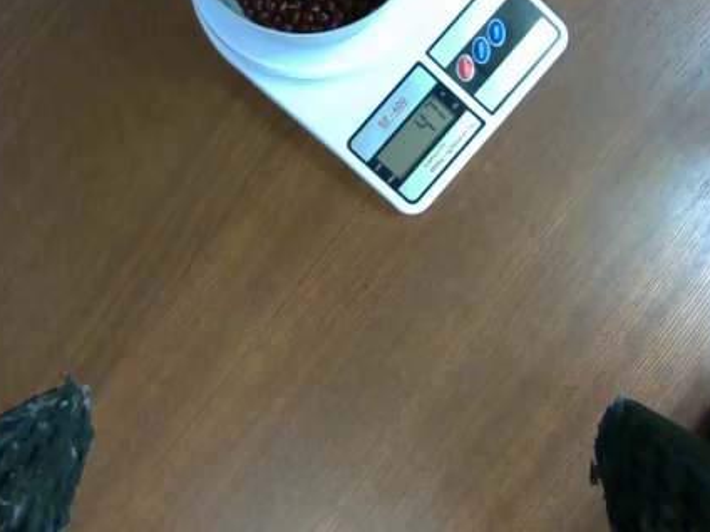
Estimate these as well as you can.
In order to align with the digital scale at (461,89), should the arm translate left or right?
right
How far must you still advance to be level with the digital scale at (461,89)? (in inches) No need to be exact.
approximately 10 in
